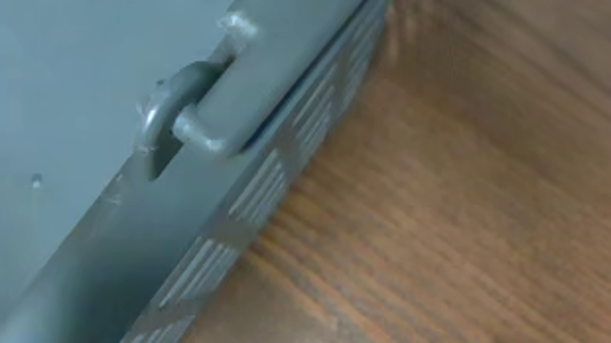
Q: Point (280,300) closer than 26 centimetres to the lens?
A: no
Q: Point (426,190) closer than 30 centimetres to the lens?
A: no
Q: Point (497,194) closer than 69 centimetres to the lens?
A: yes
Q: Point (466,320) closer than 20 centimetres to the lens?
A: no
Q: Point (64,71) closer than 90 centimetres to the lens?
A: yes
